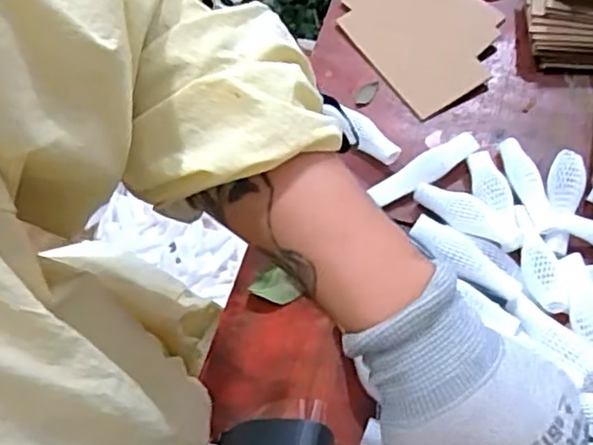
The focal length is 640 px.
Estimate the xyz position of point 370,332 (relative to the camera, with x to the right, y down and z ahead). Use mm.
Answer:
(31, 45, 261)

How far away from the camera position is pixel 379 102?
22.47 inches

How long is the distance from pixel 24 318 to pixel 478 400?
6.69 inches

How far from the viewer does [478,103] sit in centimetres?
56.2

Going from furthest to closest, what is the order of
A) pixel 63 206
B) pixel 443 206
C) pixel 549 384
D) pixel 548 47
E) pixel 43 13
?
pixel 548 47, pixel 443 206, pixel 63 206, pixel 549 384, pixel 43 13

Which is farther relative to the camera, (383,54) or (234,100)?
(383,54)

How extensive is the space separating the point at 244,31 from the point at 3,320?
0.555 feet

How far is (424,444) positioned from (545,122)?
390 millimetres

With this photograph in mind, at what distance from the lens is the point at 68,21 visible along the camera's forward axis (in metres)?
0.23

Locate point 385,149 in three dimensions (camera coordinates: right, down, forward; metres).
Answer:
(0.074, -0.060, 0.517)

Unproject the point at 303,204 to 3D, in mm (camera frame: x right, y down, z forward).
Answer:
(4, -8, 277)

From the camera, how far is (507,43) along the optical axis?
59.5 cm

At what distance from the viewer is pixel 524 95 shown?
572 millimetres

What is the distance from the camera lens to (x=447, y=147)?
522 mm

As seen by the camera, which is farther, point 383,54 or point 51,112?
point 383,54

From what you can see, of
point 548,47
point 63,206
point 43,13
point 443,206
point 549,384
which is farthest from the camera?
point 548,47

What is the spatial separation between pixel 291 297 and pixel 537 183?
220mm

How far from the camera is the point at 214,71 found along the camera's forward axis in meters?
0.28

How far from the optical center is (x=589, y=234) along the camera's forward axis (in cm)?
47.7

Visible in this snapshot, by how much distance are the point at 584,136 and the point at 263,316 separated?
0.32 m

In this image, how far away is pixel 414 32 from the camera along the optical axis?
0.61m

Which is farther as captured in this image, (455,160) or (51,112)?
(455,160)

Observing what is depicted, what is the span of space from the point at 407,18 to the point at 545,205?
245 millimetres
